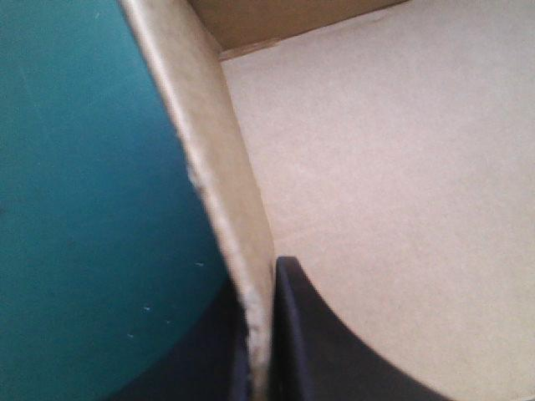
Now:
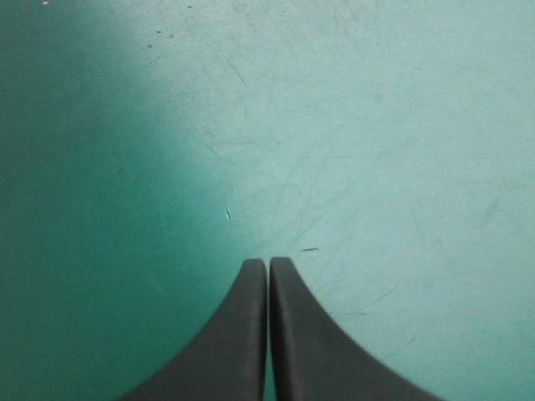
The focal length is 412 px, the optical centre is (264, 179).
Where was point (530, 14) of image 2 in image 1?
out of view
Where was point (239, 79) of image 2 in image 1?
out of view
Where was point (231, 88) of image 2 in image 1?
out of view
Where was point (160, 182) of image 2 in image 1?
out of view
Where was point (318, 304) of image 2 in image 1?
on the gripper
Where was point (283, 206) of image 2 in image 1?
out of view
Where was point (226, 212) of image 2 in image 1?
out of view
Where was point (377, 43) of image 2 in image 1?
out of view
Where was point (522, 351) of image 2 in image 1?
out of view
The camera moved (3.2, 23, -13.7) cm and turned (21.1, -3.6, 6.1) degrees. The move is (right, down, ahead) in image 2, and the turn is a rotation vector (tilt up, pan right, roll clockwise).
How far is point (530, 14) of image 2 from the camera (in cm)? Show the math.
In image 1: out of view, so can't triangulate
Estimated depth ~ 25.9 cm
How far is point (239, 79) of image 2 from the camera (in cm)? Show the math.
In image 1: out of view, so can't triangulate
Estimated depth ~ 26.1 cm
